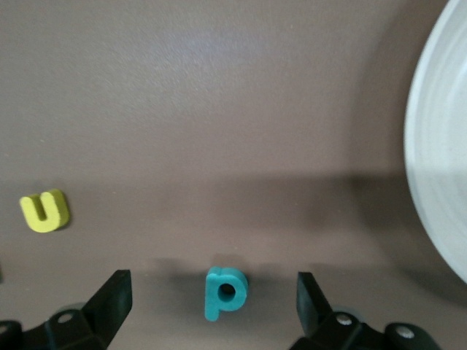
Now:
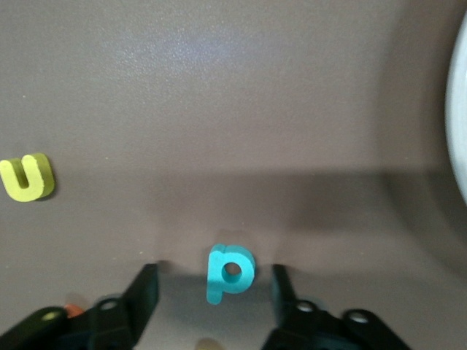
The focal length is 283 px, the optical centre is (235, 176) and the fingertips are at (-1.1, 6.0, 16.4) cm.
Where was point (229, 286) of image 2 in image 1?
[225, 305]
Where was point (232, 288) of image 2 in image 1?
[227, 306]
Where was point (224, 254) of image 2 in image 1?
[219, 277]
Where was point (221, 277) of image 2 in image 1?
[217, 297]
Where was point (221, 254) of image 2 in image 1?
[217, 277]
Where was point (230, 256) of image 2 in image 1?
[225, 278]
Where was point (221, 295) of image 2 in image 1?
[218, 313]
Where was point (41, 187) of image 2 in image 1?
[57, 220]
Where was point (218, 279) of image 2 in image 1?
[214, 299]
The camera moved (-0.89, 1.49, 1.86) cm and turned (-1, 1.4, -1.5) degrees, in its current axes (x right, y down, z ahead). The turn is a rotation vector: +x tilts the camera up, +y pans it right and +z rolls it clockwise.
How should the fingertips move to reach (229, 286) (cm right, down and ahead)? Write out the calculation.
Match in image 1: (225, 305)
Lens distortion: small
Without the rotation = (225, 305) rotated by (1, -1.4, 1.5) degrees = (215, 299)
Disparity in x = 215 - 229 = -14 px
Pixels from centre = 215 - 235 = -20 px
Depth = (focal length * move right - pixels from centre * move ahead) / disparity = (283 * (-0.89) - (-20) * 1.86) / (-14) = (-251.87 - (-37.2)) / (-14) = -214.67 / (-14) = 15.3 cm
Right of the camera = (x - centre x) * depth / focal length = (229 - 235) * 15.3 / 283 = -0.3 cm
Down from the camera = (y - centre y) * depth / focal length = (286 - 176) * 15.3 / 283 = 5.9 cm
Offset = (right, down, depth) - fingertips = (-0.3, 5.9, 15.3) - (-1.1, 6.0, 16.4) = (0.8, -0.1, -1.1) cm
Between the fingers? yes
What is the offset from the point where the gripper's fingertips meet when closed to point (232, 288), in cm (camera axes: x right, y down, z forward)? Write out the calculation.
Match in image 1: (227, 306)
Lens distortion: small
Without the rotation = (227, 306) rotated by (1, -1.4, 1.5) degrees = (217, 300)
Disparity in x = 217 - 232 = -15 px
Pixels from centre = 217 - 235 = -18 px
Depth = (focal length * move right - pixels from centre * move ahead) / disparity = (283 * (-0.89) - (-18) * 1.86) / (-15) = (-251.87 - (-33.48)) / (-15) = -218.39 / (-15) = 14.6 cm
Right of the camera = (x - centre x) * depth / focal length = (232 - 235) * 14.6 / 283 = -0.2 cm
Down from the camera = (y - centre y) * depth / focal length = (288 - 176) * 14.6 / 283 = 5.8 cm
Offset = (right, down, depth) - fingertips = (-0.2, 5.8, 14.6) - (-1.1, 6.0, 16.4) = (0.9, -0.2, -1.8) cm
Between the fingers? yes
